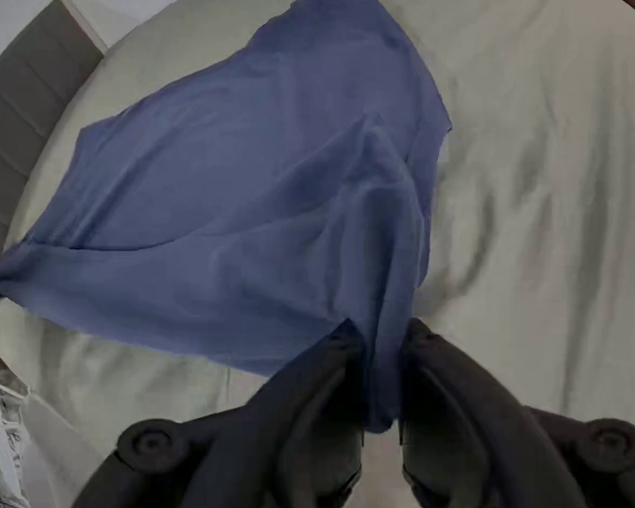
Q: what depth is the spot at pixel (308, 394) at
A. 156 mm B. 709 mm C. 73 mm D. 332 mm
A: C
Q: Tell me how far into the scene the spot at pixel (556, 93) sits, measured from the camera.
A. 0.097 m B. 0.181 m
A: B
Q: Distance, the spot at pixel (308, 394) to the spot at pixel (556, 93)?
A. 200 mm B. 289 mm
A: B
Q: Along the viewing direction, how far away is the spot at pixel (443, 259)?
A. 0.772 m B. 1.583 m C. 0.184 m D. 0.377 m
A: C
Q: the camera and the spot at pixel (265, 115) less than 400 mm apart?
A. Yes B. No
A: A
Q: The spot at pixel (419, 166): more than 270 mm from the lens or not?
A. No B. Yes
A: A
